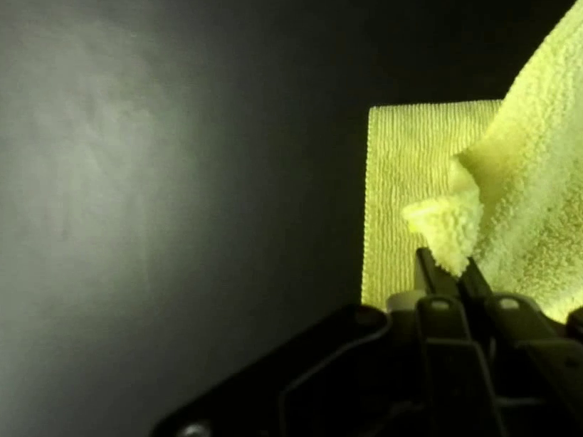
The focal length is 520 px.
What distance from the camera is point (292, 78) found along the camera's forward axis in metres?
0.260

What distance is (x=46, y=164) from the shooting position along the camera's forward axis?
305 millimetres

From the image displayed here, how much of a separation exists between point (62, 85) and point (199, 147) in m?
0.079

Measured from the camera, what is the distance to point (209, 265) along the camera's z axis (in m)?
0.299

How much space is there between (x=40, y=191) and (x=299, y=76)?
16.0cm

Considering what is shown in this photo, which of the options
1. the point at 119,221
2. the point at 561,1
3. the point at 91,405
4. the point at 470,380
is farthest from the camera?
the point at 91,405

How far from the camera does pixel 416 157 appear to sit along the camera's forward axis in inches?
9.52

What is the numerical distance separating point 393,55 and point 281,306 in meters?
0.148

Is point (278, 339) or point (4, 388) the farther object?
point (4, 388)

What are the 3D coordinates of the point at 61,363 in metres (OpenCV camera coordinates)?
(-0.140, 0.089, 0.341)

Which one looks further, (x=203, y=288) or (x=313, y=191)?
(x=203, y=288)

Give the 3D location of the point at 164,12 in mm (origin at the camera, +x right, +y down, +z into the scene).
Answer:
(-62, -101, 264)

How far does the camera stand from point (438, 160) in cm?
23.8

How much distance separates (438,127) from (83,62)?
0.183m

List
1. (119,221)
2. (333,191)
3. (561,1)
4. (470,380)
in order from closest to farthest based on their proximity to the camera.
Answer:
1. (470,380)
2. (561,1)
3. (333,191)
4. (119,221)

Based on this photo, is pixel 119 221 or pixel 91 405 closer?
pixel 119 221

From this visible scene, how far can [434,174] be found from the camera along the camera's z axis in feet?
0.784

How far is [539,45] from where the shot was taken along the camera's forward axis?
0.227 metres

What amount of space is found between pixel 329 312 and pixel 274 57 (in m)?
0.139

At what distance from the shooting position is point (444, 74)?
0.241m

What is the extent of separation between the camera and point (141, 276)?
310 mm

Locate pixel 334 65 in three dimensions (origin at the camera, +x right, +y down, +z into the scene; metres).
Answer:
(0.021, -0.075, 0.252)

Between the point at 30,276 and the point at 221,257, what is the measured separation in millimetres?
118
